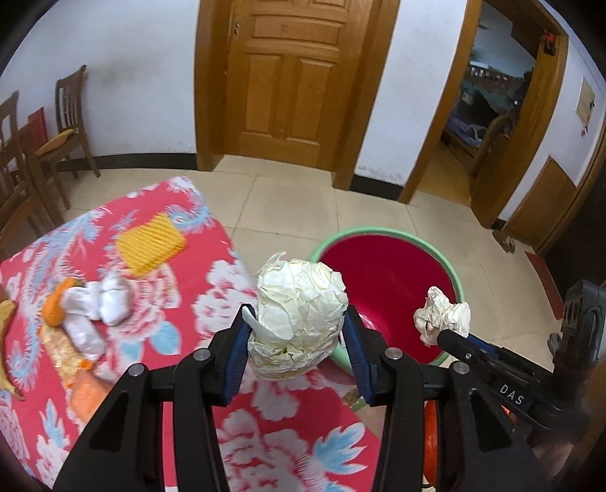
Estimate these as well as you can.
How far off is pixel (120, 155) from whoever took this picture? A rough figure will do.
about 122 cm
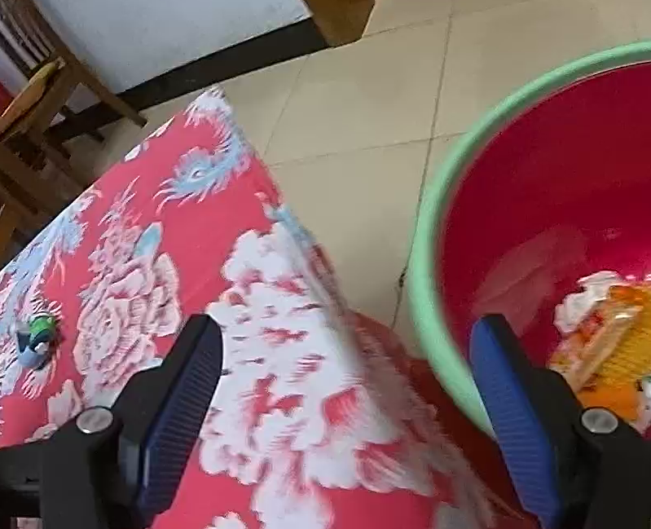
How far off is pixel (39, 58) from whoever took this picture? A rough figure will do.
about 168 cm
